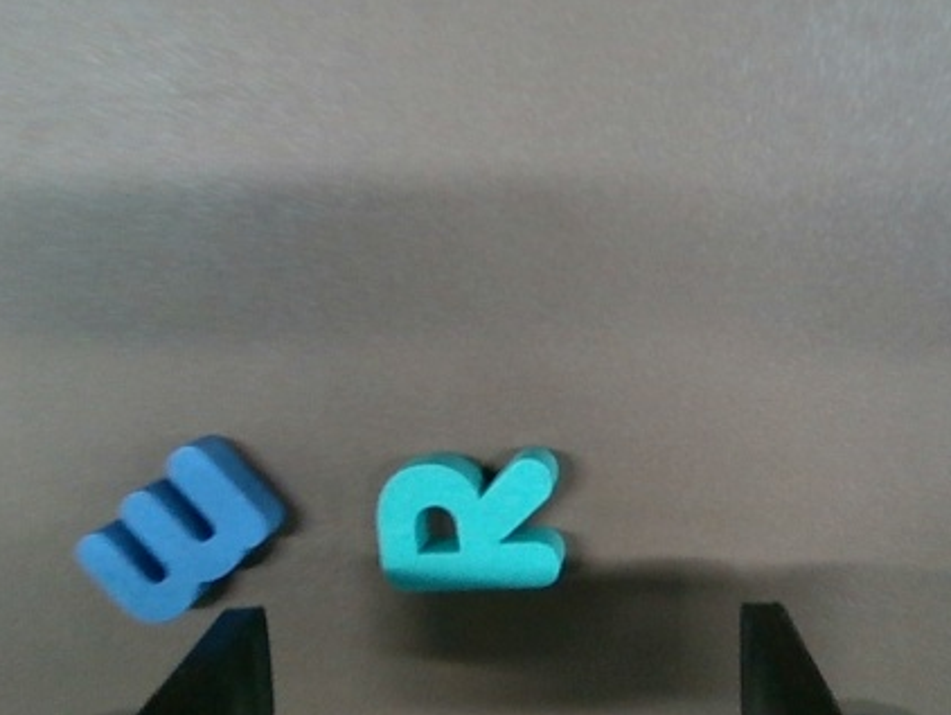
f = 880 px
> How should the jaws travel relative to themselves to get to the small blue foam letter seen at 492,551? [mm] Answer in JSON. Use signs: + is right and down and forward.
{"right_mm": -3, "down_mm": -13, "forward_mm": 3}
